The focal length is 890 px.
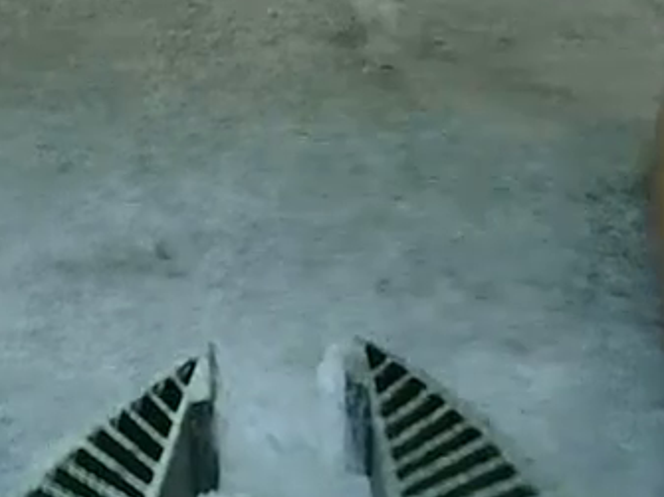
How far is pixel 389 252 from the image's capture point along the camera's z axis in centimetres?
31.6

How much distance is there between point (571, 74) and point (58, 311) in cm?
23.5

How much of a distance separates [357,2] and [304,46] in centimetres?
4.4

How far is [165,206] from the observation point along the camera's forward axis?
0.33m

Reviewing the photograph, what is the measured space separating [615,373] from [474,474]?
0.20 meters

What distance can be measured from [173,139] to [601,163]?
0.17 m

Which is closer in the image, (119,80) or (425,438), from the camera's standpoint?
(425,438)

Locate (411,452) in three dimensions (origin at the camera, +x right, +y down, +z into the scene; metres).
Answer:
(0.009, 0.024, 0.107)

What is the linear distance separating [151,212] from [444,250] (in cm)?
10.8

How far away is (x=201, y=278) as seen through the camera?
306 mm

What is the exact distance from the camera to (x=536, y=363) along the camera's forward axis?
0.28 m

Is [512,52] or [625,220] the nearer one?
[625,220]

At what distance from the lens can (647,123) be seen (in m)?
0.37

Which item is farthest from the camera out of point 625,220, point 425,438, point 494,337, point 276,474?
point 625,220

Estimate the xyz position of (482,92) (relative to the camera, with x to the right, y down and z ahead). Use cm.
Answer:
(6.3, -6.6, 38.0)

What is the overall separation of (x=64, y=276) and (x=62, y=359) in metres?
0.04

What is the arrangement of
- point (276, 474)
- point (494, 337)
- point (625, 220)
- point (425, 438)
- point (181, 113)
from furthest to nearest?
1. point (181, 113)
2. point (625, 220)
3. point (494, 337)
4. point (276, 474)
5. point (425, 438)

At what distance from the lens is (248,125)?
0.36 meters

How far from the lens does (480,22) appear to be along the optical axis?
416 millimetres

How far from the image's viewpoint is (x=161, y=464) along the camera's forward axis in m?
0.11

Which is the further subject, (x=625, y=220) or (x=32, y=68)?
(x=32, y=68)

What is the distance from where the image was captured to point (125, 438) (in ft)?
0.37

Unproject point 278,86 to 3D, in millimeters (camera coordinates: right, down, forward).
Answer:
(-23, -70, 382)
